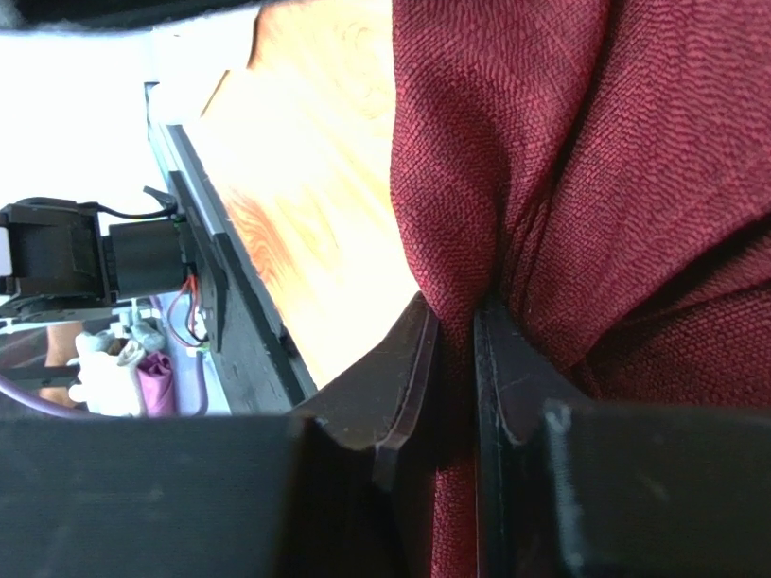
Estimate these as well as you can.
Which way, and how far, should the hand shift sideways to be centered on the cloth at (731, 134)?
Just about 0.044 m right.
